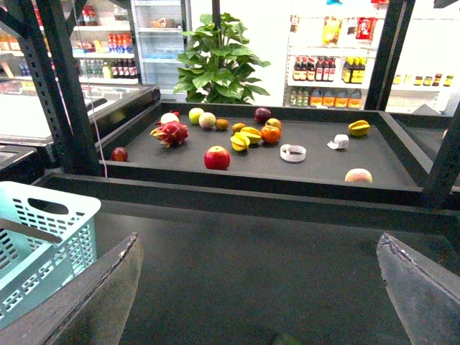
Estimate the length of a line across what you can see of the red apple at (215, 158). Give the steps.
Actual size ≈ 9.0 cm
Opposite edges: (204, 158), (229, 158)
Apparent size = 229 − 204 = 25 px
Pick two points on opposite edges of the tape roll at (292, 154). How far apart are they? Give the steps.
Actual size ≈ 9.8 cm
Opposite edges: (280, 153), (305, 153)
Apparent size = 305 − 280 = 25 px
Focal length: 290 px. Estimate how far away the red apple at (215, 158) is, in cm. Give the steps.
Distance from the camera = focal length × actual size ÷ apparent size = 290 × 9.0 ÷ 25 = 104.4 cm
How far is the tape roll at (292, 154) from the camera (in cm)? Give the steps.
Distance from the camera = focal length × actual size ÷ apparent size = 290 × 9.8 ÷ 25 = 113.7 cm
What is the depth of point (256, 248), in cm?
70.9
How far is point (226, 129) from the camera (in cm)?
140.0
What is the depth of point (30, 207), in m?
0.613
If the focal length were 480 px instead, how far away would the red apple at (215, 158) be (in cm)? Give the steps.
Distance from the camera = focal length × actual size ÷ apparent size = 480 × 9.0 ÷ 25 = 172.8 cm
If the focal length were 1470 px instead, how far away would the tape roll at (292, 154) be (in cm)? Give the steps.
Distance from the camera = focal length × actual size ÷ apparent size = 1470 × 9.8 ÷ 25 = 576.2 cm
